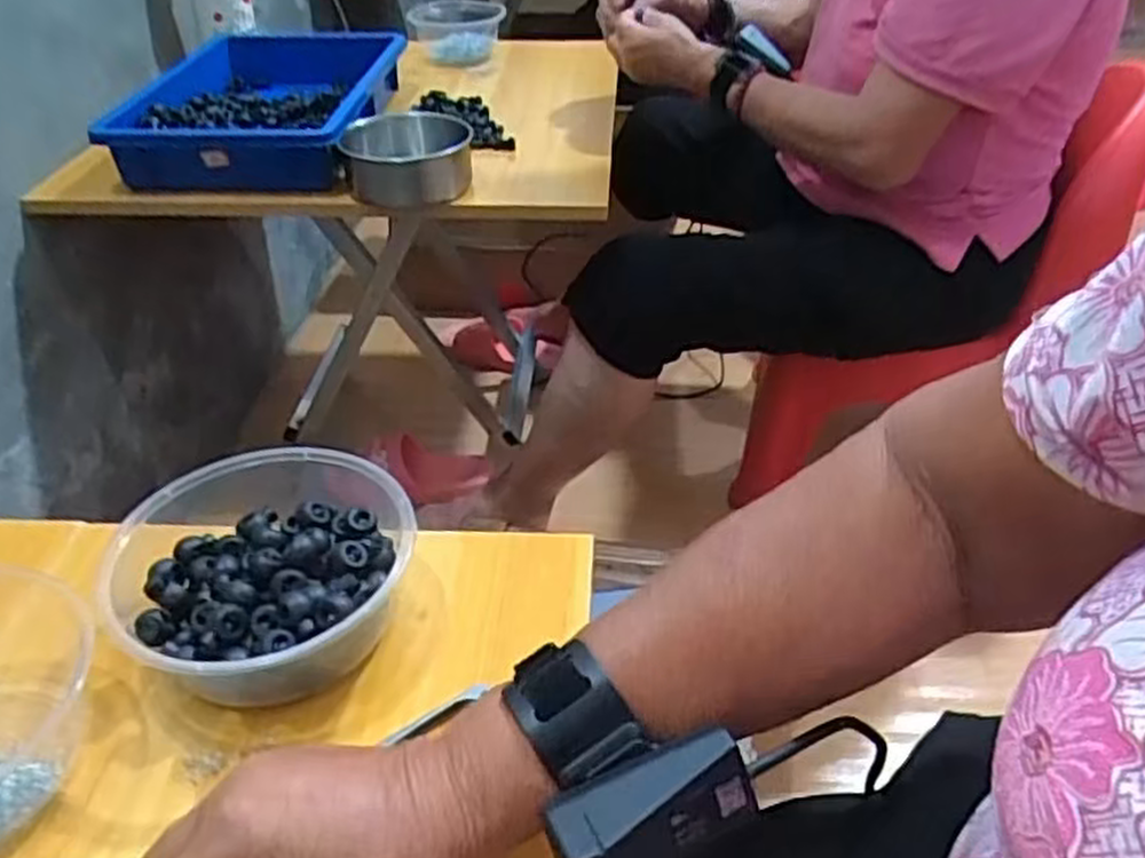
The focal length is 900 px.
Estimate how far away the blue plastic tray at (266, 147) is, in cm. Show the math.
Edge pixels: (106, 114), (378, 112)
True span ≈ 30.4 cm
Span in the image = √((378 - 106)² + (114 - 112)²) = 272 px
Distance = focal length · true span / span in the image = 900 · 30.4 / 272 = 100.6 cm
